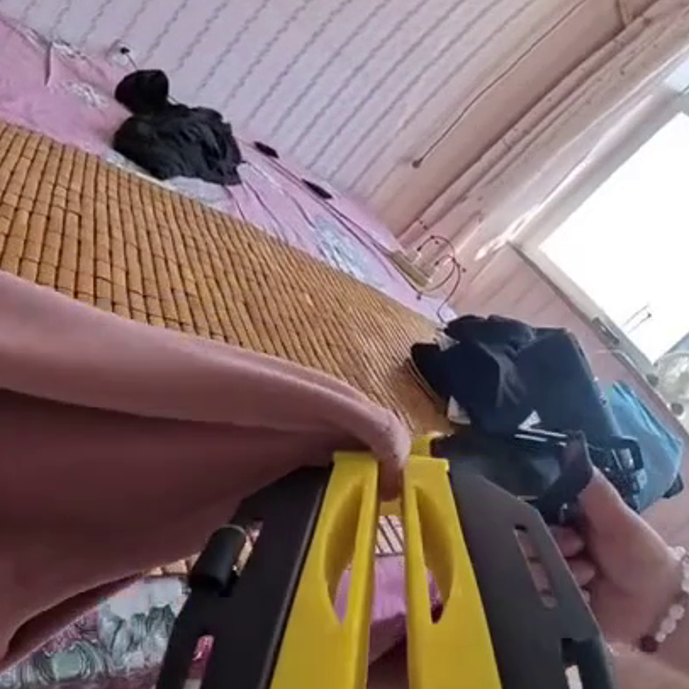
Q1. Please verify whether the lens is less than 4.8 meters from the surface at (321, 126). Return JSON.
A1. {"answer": true}

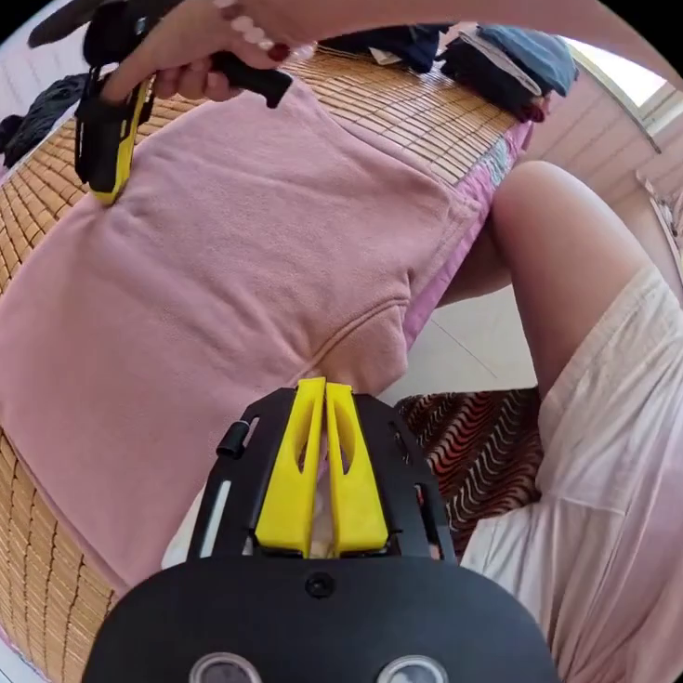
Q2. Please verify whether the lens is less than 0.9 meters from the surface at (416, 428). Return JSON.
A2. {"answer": true}

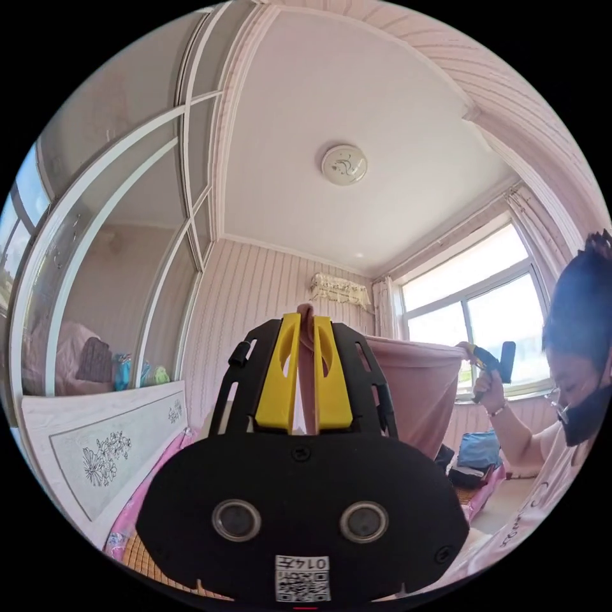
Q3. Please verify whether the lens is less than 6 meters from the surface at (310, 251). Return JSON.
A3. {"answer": true}

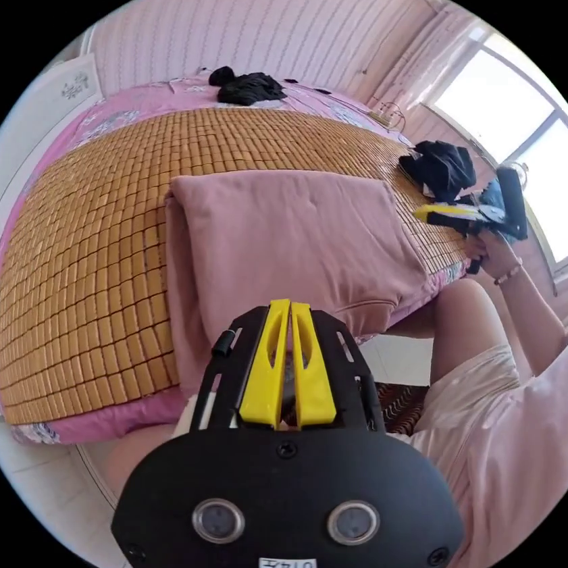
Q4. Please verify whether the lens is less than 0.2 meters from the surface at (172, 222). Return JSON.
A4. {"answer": false}

